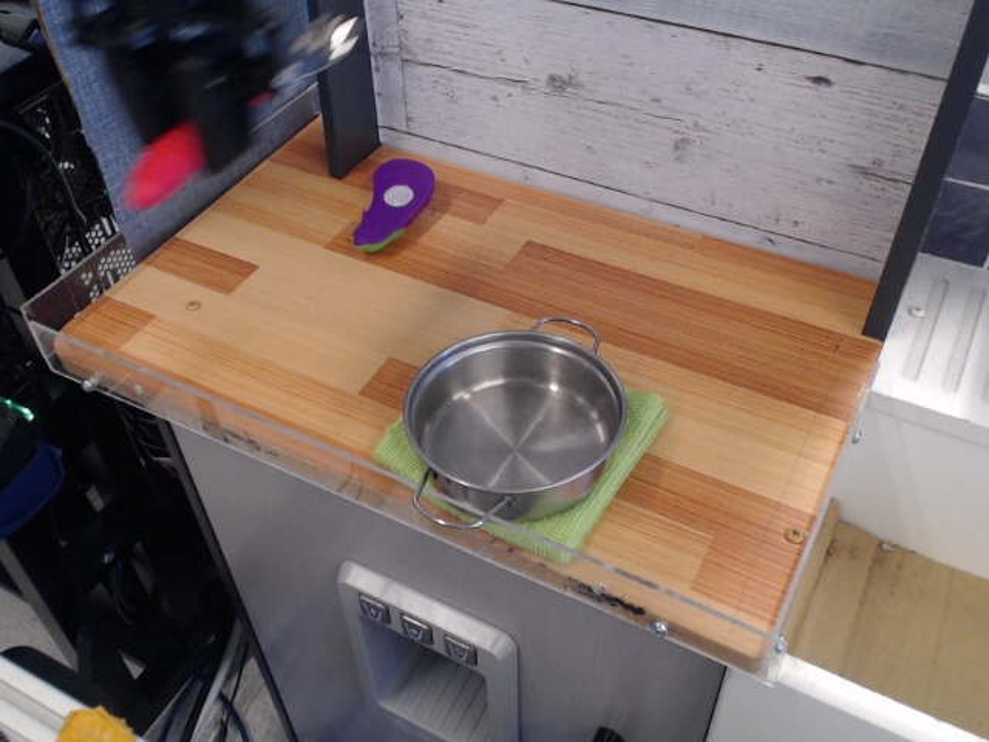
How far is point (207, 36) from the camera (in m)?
0.345
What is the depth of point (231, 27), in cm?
32.8
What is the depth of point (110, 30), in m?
0.356
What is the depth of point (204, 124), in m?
0.358
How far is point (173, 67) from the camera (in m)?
0.358
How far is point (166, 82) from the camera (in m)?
0.378
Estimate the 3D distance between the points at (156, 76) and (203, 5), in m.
0.047
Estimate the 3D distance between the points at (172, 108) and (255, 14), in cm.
7.3
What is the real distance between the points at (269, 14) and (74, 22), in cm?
9.2
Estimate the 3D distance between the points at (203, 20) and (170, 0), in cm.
1.3
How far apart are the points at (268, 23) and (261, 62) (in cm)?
1.6
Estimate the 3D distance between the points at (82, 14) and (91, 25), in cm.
0.6
